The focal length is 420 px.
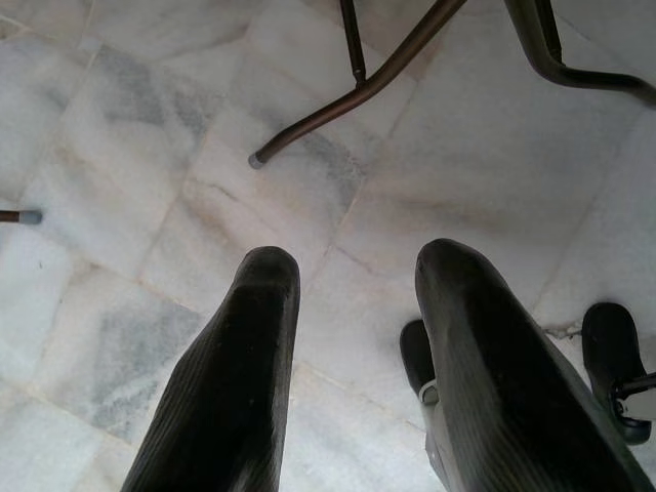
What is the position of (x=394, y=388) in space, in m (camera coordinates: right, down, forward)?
(0.095, 0.217, 0.658)

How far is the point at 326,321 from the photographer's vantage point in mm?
680

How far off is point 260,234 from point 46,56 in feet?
1.785

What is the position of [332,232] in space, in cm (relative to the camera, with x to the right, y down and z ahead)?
(0.1, -2.4, 69.1)

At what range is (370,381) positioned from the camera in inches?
26.12

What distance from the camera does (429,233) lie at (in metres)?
0.671

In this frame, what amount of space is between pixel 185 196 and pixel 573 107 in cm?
63.9

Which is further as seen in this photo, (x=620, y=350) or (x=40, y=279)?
(x=40, y=279)

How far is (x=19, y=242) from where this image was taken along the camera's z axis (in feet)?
2.508

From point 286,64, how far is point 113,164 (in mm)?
351

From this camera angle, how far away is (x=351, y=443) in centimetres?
66.2

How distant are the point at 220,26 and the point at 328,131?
0.909 feet

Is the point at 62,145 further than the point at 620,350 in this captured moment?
Yes

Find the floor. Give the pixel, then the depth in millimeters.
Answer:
[134,205], 740 millimeters

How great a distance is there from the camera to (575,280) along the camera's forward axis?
2.102 ft

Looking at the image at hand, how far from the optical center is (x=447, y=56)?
2.260ft

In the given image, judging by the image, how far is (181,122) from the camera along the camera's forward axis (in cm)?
74.4
